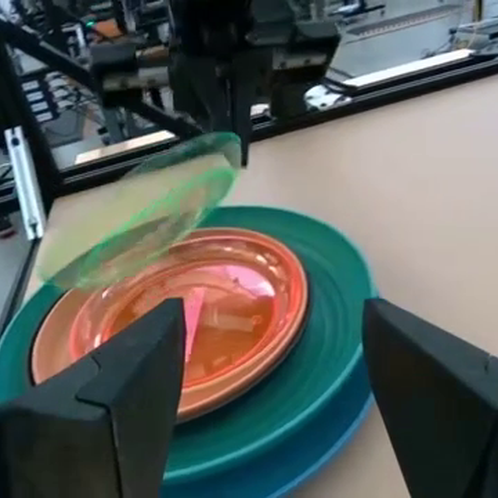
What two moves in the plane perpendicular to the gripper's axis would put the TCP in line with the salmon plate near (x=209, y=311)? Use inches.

1.2 in to the left; 3.5 in down.

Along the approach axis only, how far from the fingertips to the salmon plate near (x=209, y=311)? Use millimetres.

176 mm.

